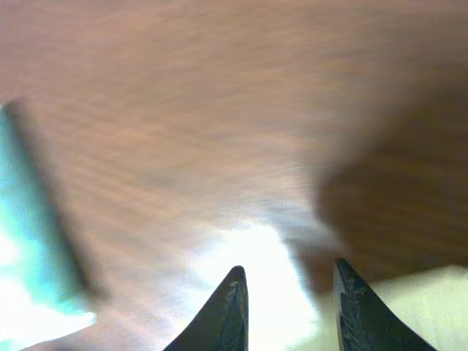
right shift needed to reach the teal wrapper?
No.
How far does the hand need to go straight ahead to be even with the teal wrapper?
3.6 cm.
how much up/down does the arm need to go, in the gripper's frame, to face the teal wrapper straight on
Down by 4.4 cm.
